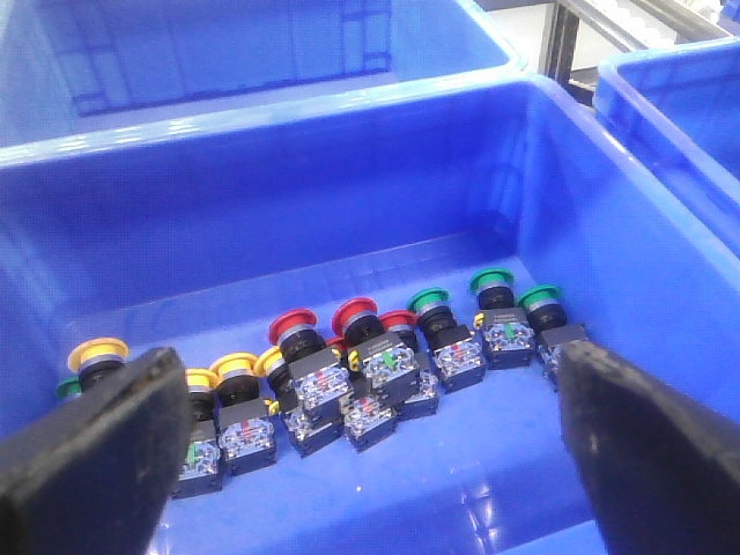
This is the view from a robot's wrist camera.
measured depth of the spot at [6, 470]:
63mm
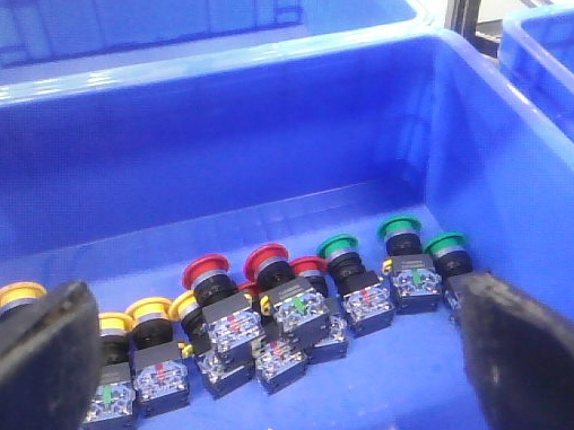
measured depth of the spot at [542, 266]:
386mm
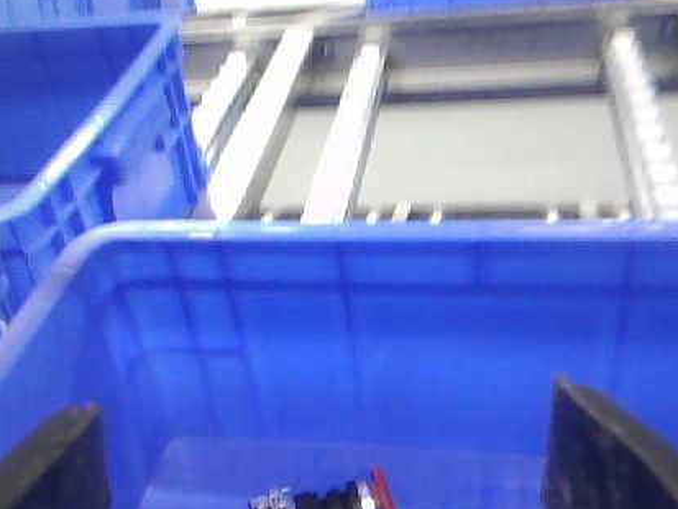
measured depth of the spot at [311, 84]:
1048mm
